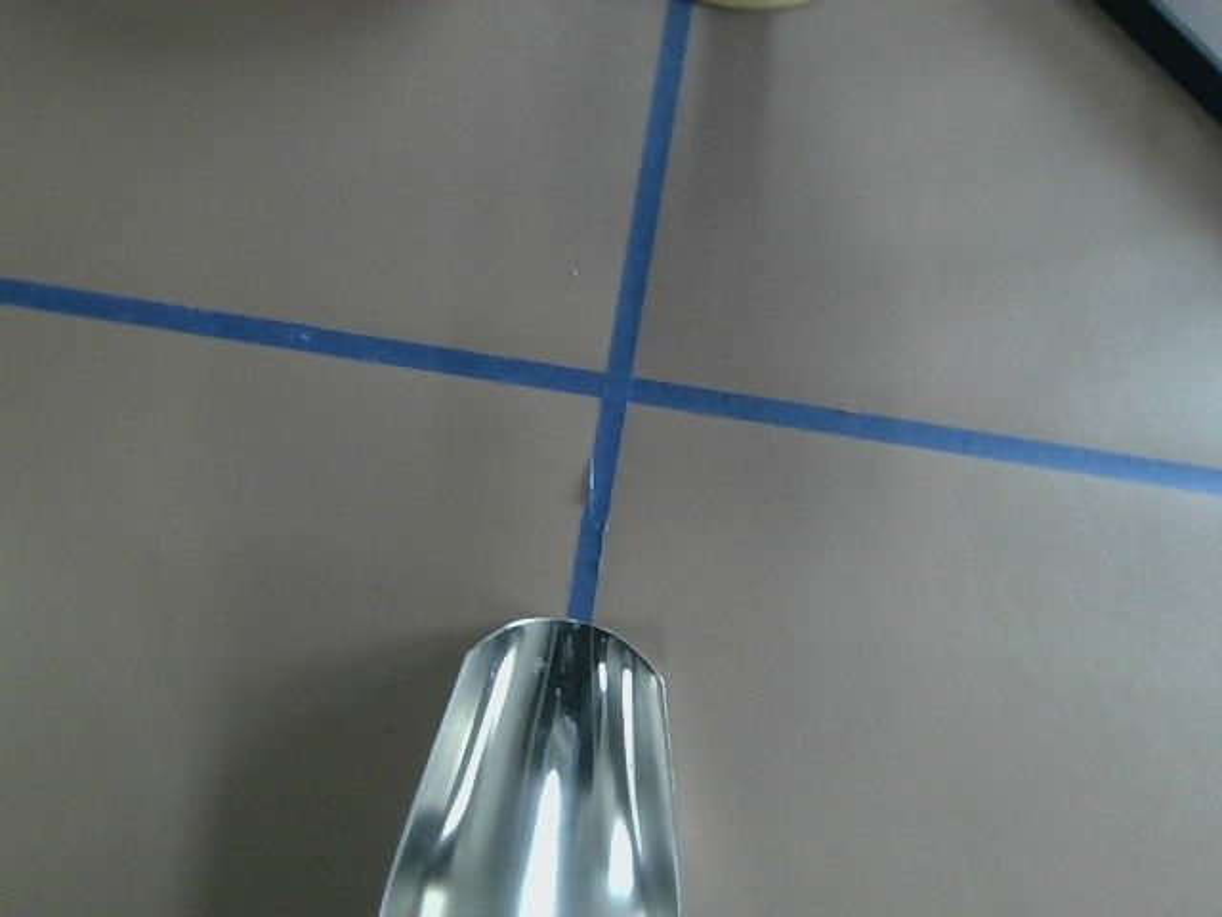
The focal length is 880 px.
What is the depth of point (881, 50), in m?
0.351
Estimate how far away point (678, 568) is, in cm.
33.3
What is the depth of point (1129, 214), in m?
0.351
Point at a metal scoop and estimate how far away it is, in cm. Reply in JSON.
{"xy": [499, 822], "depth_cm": 29.9}
